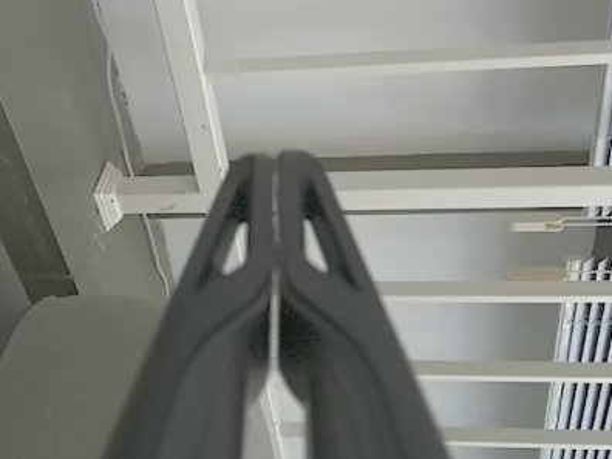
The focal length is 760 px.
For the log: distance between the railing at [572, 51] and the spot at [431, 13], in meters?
0.293 m.

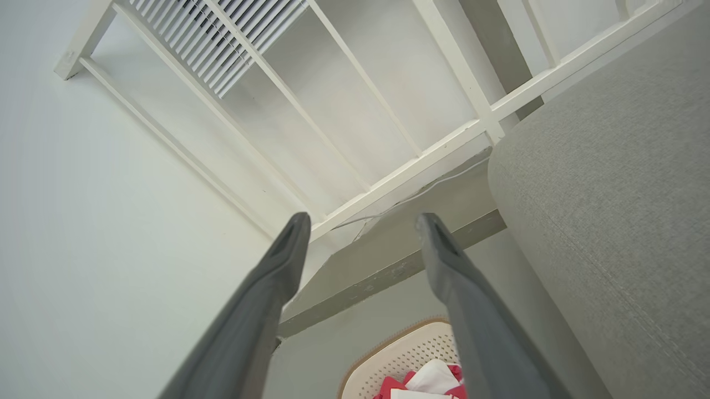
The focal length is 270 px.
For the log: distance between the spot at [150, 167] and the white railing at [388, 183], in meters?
0.743 m.

